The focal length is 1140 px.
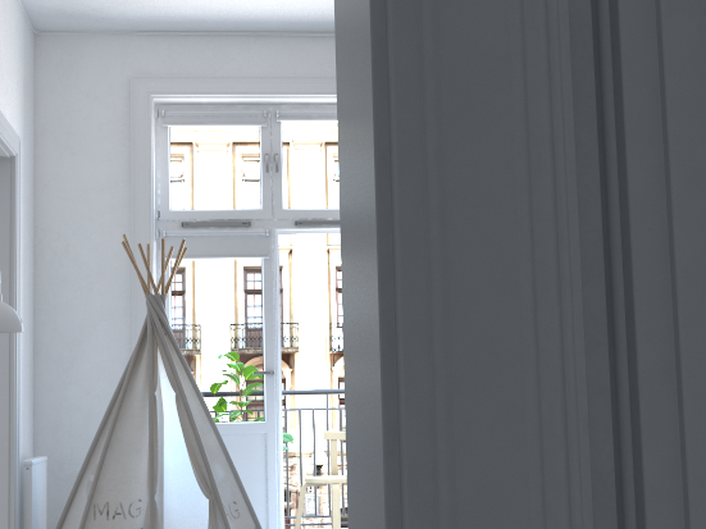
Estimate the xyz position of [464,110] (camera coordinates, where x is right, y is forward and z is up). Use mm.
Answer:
(66, 674, 90)

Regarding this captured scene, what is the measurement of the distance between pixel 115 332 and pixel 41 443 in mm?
681

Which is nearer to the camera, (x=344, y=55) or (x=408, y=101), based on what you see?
(x=408, y=101)

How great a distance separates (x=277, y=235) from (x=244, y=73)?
2.91ft

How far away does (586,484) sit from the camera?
25.6 inches

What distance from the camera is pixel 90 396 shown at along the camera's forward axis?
581 centimetres

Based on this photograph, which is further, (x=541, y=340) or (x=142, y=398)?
(x=142, y=398)

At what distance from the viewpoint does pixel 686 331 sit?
676 millimetres

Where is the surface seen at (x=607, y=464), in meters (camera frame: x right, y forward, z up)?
(0.16, 0.71, -0.12)

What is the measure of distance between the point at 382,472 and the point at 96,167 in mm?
5507

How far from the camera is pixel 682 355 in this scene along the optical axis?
0.67m

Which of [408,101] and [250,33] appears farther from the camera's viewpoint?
[250,33]

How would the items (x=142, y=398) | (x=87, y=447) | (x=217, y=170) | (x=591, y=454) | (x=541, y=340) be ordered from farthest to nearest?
(x=217, y=170), (x=87, y=447), (x=142, y=398), (x=591, y=454), (x=541, y=340)

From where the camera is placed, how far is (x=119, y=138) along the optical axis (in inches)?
236

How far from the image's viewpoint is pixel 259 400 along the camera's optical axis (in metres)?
6.05

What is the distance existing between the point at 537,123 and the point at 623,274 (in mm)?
108

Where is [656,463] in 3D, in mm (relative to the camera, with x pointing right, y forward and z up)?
(179, 673, -117)

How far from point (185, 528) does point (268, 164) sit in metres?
1.98

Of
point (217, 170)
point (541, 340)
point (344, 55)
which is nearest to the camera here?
point (541, 340)

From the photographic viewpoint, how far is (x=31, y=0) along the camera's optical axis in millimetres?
5576

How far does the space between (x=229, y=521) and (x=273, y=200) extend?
1.88 meters

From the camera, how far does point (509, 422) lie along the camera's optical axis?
0.65 m

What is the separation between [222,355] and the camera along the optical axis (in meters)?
6.05
